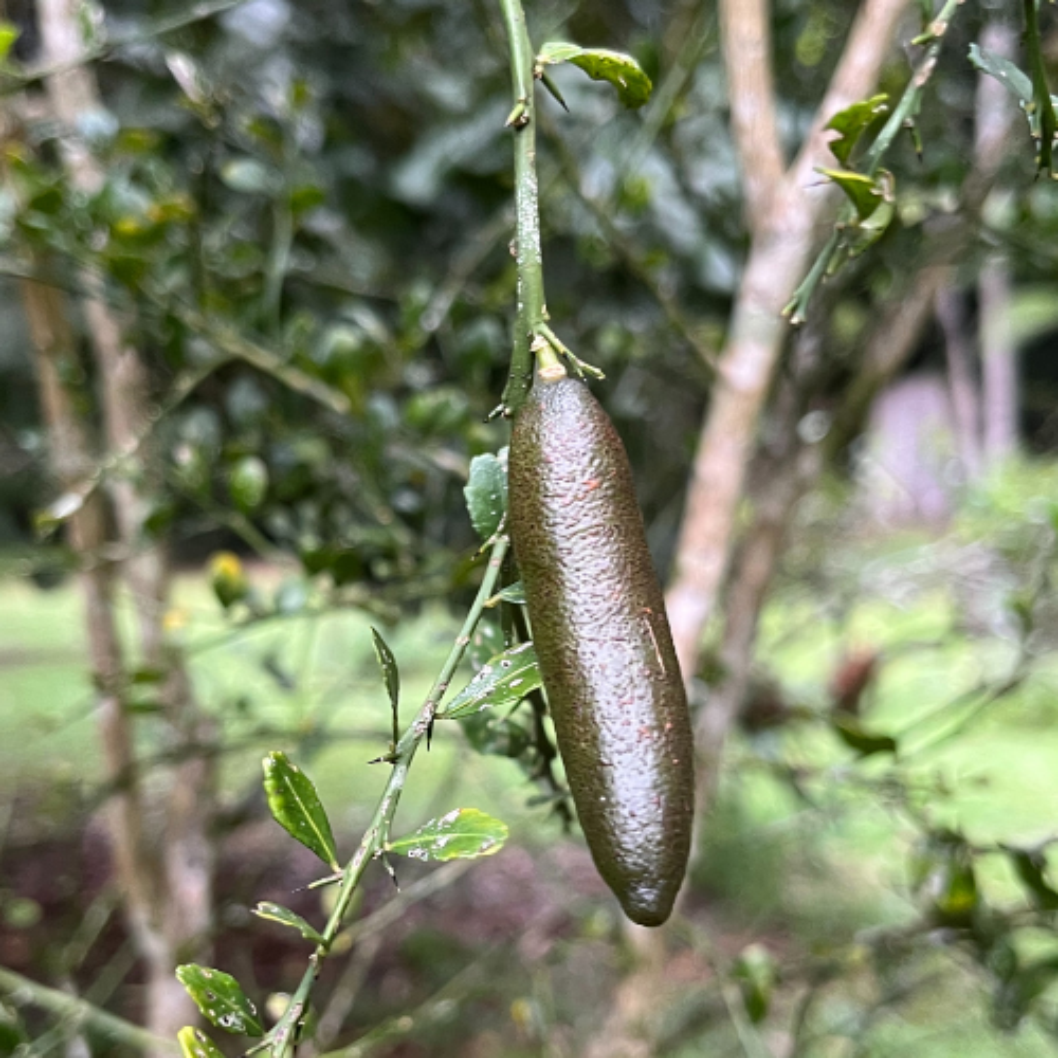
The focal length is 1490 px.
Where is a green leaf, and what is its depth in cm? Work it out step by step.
Pixel: (453, 836)
Edges: (386, 849), (506, 828)
Apparent span = sqrt((506 - 386)**2 + (849 - 828)**2) = 122 px
True span ~ 1.9 cm
Depth = focal length * true span / apparent span = 1490 * 1.9 / 122 = 23.2 cm
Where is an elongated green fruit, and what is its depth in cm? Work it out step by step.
Pixel: (602, 646)
Edges: (538, 375), (661, 921)
Apparent span = sqrt((661 - 538)**2 + (921 - 375)**2) = 560 px
True span ~ 8.4 cm
Depth = focal length * true span / apparent span = 1490 * 8.4 / 560 = 22.4 cm
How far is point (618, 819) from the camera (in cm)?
22.0
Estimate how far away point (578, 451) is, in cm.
22.5
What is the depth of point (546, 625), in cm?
22.3
